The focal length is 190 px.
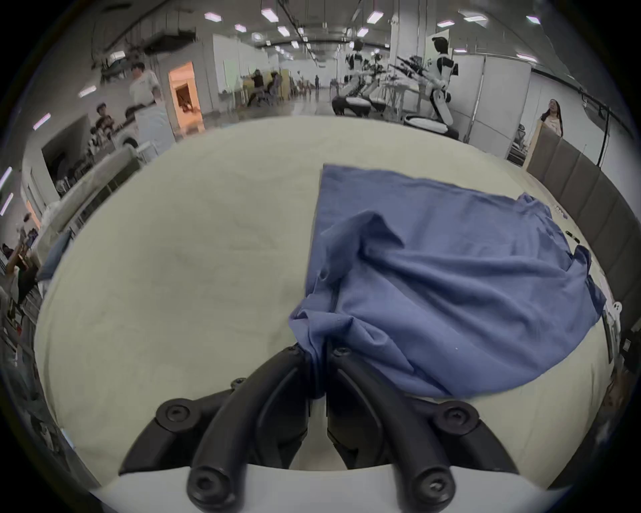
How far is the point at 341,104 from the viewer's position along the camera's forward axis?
2.64 metres

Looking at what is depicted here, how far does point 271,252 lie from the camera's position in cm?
17.8

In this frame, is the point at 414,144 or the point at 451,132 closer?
the point at 414,144

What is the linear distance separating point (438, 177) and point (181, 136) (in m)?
5.54

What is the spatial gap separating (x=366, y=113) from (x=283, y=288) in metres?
3.76

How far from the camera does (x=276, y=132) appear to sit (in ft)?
1.57

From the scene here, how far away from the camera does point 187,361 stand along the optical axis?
0.11m

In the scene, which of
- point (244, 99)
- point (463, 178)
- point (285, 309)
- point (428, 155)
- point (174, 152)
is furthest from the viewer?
point (244, 99)

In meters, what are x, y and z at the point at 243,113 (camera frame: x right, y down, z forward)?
(-2.185, -4.092, 4.081)

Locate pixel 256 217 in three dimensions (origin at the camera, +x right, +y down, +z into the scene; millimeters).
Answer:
(-76, -47, 213)

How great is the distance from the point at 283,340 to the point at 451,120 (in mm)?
2821

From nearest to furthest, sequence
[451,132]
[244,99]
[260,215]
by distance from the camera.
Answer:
[260,215], [451,132], [244,99]

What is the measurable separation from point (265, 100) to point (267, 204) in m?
6.87

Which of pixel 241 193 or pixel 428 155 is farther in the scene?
pixel 428 155

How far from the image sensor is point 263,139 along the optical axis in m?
0.44

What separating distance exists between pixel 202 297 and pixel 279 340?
0.08 metres

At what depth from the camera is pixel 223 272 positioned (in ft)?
0.54

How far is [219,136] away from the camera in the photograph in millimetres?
538

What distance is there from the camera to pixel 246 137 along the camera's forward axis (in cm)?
46.9

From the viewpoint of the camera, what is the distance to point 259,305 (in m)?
0.14

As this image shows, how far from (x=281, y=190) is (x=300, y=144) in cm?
21.2

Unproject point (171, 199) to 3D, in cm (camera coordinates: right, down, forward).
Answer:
(-27.0, -10.4, 26.2)

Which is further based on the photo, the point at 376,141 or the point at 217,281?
the point at 376,141
